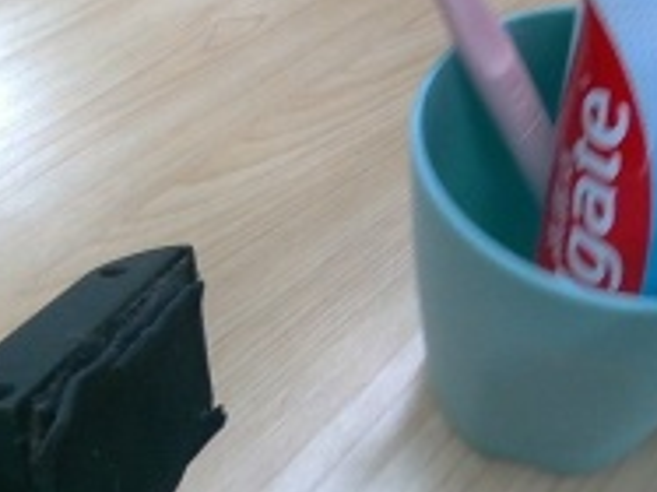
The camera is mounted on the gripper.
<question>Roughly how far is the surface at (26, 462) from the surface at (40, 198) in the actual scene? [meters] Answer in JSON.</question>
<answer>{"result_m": 0.227}</answer>
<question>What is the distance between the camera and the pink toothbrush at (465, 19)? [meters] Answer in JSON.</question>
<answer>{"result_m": 0.158}</answer>
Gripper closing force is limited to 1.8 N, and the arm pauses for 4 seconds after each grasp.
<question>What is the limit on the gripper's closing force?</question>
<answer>The gripper's closing force is limited to 1.8 N.</answer>
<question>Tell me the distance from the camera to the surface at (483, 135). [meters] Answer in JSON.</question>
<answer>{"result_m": 0.189}</answer>
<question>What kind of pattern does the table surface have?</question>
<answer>light wood grain</answer>
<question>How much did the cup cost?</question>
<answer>I can't tell the cup's price from the photo.</answer>
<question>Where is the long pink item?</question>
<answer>The long pink item is inside the cup, next to the red item with white letters.</answer>
